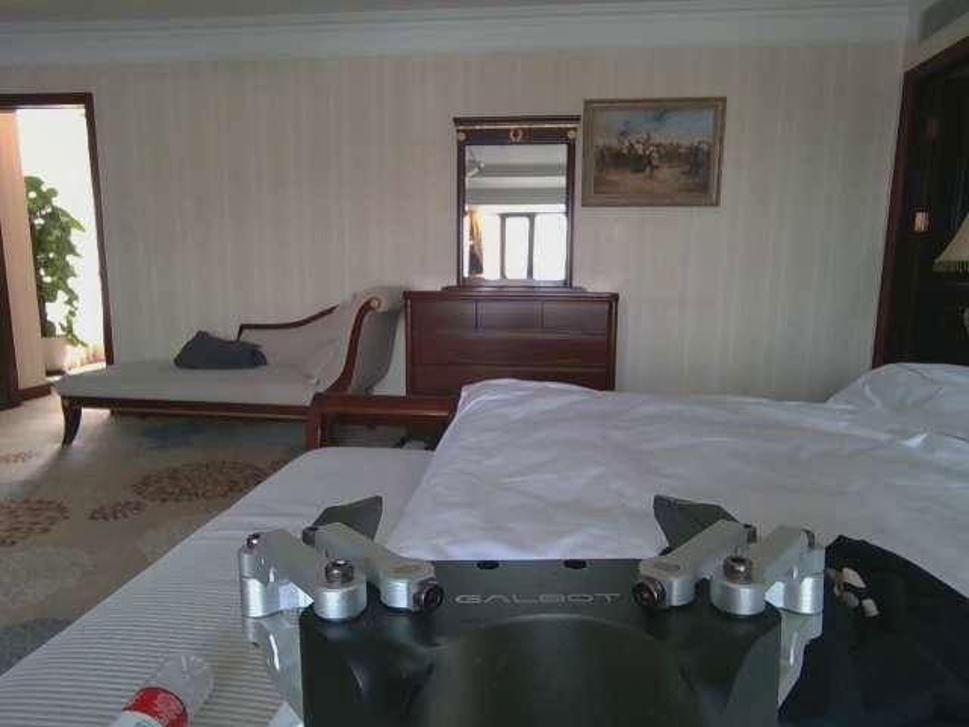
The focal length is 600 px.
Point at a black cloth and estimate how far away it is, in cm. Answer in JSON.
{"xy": [206, 352], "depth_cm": 352.1}
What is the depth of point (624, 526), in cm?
77.7
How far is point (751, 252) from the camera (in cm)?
349.1
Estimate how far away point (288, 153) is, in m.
3.67
